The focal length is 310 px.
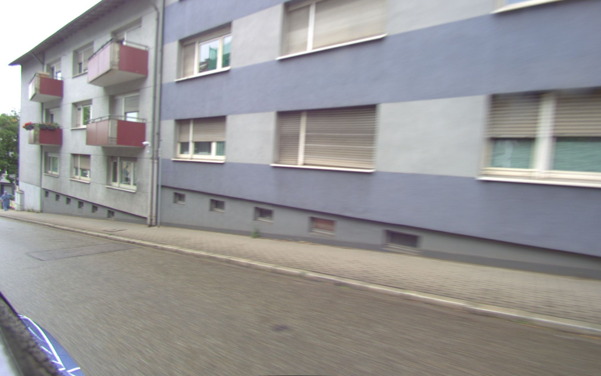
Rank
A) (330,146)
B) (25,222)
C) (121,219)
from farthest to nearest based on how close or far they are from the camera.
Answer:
(25,222) > (121,219) > (330,146)

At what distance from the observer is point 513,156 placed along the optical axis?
5441 millimetres

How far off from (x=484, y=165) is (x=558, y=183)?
3.47 feet

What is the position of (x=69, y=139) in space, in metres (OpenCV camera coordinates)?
(-12.91, -2.61, 17.85)

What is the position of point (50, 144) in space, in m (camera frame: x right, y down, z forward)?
(-14.38, -2.43, 18.28)

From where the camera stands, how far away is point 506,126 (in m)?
5.50

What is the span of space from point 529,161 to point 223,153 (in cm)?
834

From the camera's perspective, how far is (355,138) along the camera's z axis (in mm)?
7211

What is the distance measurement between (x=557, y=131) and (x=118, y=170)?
15.6 metres

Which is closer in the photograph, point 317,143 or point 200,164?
point 317,143

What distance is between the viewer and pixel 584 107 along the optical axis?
4.82 m

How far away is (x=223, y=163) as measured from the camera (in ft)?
31.9

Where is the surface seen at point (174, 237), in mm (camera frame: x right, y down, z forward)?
(-3808, 1541, 9796)

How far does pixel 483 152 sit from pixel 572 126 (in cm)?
125

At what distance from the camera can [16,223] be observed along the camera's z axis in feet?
54.9

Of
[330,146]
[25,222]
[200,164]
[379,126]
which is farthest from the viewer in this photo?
[25,222]

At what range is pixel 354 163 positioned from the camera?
716cm

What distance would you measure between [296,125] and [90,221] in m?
13.2

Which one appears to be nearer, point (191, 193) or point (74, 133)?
point (191, 193)

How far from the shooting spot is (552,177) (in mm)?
5078

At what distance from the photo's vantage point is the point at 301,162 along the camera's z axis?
8.11 meters

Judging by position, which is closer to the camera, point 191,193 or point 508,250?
point 508,250

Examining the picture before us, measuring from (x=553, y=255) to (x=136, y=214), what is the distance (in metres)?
13.5
